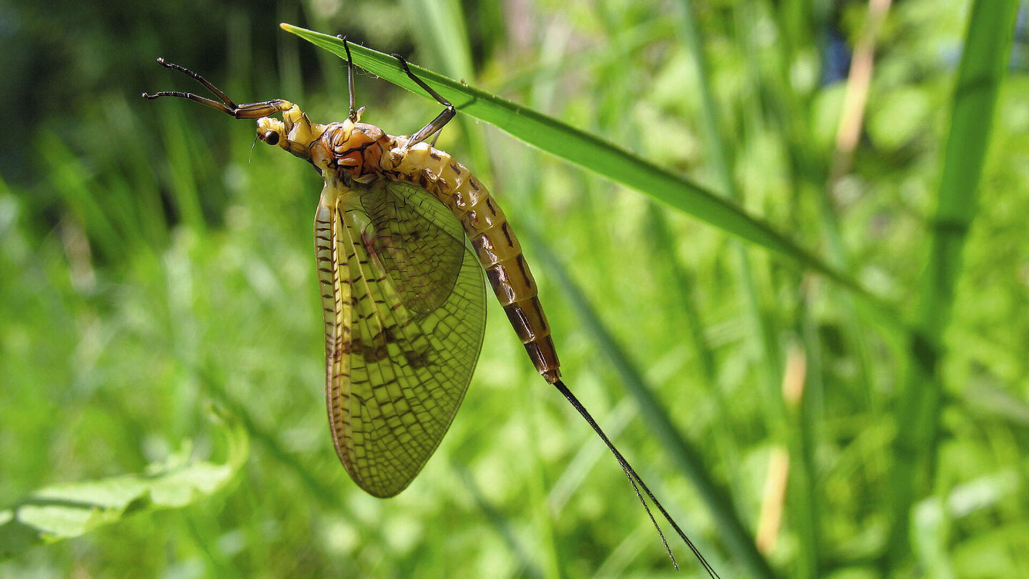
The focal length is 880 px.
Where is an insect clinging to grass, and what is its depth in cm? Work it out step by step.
Location: (407, 286)
Edges: (345, 38), (674, 562)
Apparent size = sqrt((674 - 345)**2 + (562 - 38)**2) = 619 px
Real size ~ 3.4 cm
Distance from the camera = focal length * real size / apparent size = 880 * 3.4 / 619 = 4.8 cm
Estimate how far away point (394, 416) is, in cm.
4.8
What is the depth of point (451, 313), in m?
0.05
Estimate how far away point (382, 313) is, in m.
0.05
